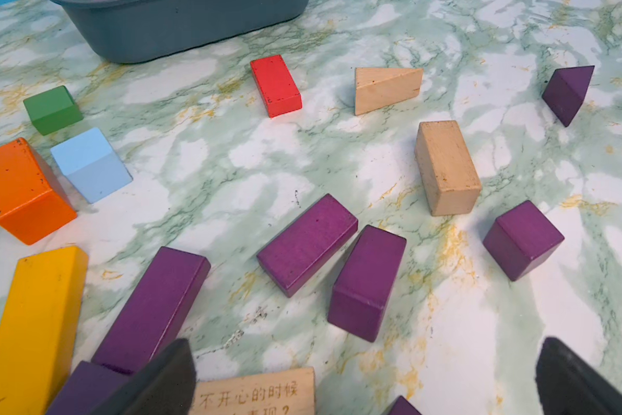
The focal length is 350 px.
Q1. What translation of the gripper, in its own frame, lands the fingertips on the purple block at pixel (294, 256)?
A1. 3.8 cm to the left, 5.6 cm down and 9.9 cm forward

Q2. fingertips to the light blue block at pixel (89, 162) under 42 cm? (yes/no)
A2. Yes

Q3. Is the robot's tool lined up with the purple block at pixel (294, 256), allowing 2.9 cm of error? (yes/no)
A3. No

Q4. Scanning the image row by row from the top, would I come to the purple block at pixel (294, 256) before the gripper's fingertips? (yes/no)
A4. Yes

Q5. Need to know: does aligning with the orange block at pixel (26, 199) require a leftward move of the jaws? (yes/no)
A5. Yes

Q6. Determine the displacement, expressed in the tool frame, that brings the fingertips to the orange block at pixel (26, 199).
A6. 19.7 cm to the left, 2.7 cm down and 11.3 cm forward

